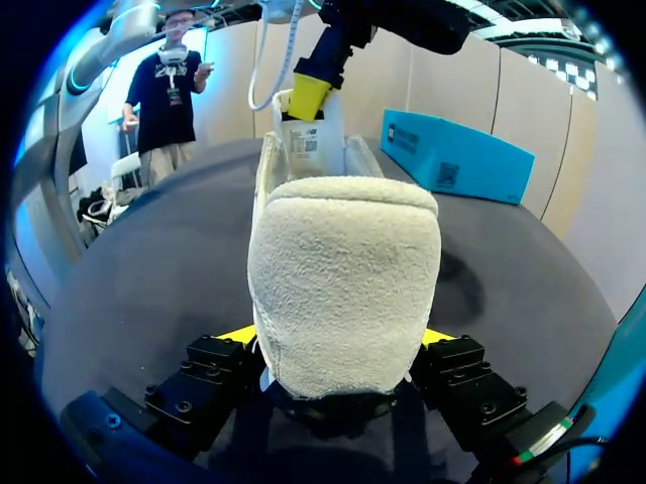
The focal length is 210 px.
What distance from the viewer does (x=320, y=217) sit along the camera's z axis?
5.6 cm

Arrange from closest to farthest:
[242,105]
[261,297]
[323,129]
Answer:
1. [261,297]
2. [323,129]
3. [242,105]

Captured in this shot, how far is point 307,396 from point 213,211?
29.0 cm

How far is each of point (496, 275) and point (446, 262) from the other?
2.65 inches

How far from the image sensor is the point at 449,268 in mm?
200

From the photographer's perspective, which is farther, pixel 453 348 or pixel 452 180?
pixel 452 180

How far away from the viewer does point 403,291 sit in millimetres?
60

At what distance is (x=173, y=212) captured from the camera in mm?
270

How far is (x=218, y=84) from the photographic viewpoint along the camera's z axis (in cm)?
126.0

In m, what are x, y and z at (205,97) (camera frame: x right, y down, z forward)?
(-1.215, -1.391, 1.299)

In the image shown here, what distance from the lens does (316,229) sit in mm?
56

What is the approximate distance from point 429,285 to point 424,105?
193.5cm

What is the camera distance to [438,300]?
167 mm

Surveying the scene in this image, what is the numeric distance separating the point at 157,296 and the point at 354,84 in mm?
1707

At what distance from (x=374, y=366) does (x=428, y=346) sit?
0.028 meters

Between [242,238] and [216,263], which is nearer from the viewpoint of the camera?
[216,263]

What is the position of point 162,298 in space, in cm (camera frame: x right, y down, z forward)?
(-16.4, 4.8, 14.4)

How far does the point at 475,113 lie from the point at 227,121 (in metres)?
2.226

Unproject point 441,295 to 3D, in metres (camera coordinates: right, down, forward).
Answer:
(0.093, 0.043, 0.171)

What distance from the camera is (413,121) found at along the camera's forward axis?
0.379 meters

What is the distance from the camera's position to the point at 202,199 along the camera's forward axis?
11.97 inches

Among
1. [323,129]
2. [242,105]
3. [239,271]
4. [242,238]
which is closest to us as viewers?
[323,129]
